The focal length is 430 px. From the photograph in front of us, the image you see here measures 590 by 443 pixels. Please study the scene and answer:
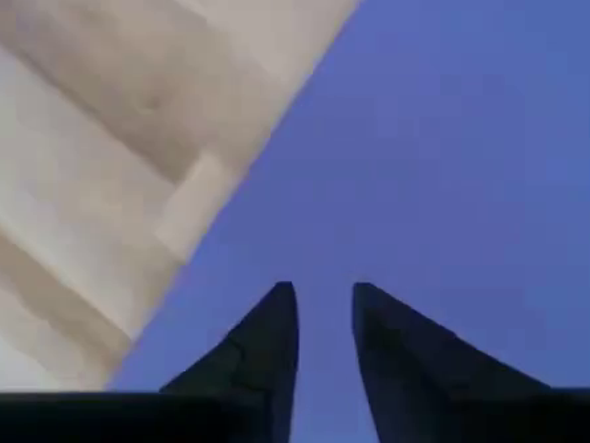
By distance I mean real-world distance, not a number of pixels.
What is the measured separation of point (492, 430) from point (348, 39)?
0.449ft

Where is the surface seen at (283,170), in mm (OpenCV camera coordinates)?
(-4, -19, 162)

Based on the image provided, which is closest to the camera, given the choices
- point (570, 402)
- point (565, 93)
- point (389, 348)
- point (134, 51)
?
point (570, 402)

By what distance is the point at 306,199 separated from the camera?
0.160m

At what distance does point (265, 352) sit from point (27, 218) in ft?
0.561

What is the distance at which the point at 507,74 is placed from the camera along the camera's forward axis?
142mm

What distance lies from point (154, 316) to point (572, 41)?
0.180 m

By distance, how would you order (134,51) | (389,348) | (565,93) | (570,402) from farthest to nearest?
(134,51), (565,93), (389,348), (570,402)

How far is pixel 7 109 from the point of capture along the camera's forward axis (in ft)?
0.627

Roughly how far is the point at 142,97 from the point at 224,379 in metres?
0.145

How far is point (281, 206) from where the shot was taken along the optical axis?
0.162 meters

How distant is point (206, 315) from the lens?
17.3cm

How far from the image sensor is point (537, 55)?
139 millimetres

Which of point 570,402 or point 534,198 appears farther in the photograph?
point 534,198

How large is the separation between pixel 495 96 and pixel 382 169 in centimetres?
4.3

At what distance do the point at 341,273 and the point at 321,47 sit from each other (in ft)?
0.268

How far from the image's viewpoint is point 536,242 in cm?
14.2

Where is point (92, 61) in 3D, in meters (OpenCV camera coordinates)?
(-0.084, -0.066, 0.179)

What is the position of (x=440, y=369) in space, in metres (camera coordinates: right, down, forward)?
(0.022, 0.022, 0.064)

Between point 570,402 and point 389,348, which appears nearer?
point 570,402

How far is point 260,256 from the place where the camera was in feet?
0.543

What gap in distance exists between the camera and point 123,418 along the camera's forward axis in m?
0.034

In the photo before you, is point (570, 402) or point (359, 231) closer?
point (570, 402)
